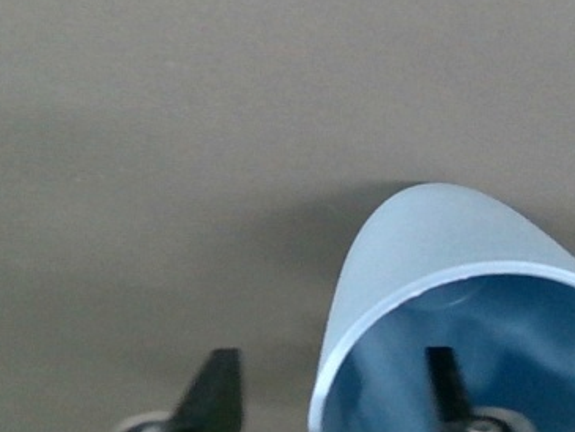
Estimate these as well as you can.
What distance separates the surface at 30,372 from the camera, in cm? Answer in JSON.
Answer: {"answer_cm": 25.9}
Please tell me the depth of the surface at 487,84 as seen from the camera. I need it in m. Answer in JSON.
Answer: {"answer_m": 0.205}
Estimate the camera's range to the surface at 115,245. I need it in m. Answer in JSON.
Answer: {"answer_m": 0.238}
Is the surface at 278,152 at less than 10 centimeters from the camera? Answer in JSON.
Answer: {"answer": false}
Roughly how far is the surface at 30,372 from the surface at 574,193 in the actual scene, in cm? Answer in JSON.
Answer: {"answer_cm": 22.1}
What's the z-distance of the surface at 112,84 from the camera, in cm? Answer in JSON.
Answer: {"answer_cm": 21.8}
